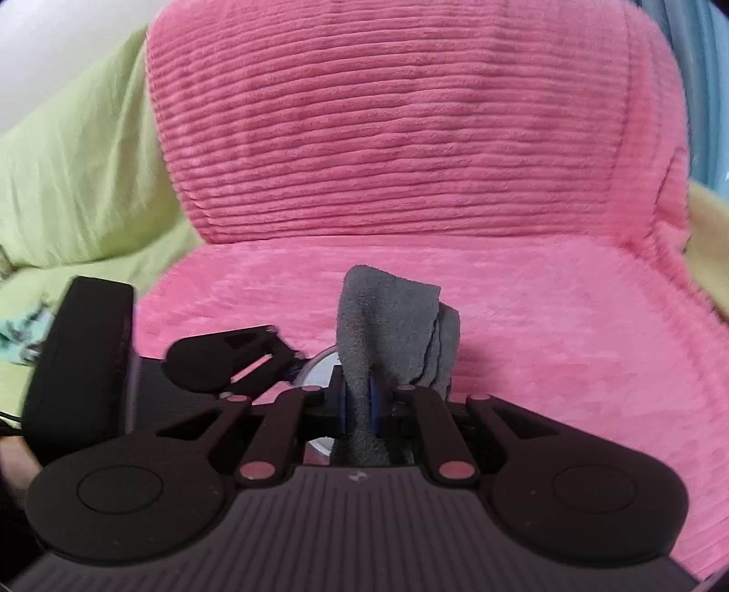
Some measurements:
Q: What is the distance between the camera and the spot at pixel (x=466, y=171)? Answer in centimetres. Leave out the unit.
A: 40.5
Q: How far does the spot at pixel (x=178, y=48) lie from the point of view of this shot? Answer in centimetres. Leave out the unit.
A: 32.2
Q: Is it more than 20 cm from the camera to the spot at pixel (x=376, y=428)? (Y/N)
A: N
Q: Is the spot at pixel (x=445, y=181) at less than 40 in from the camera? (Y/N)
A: Y
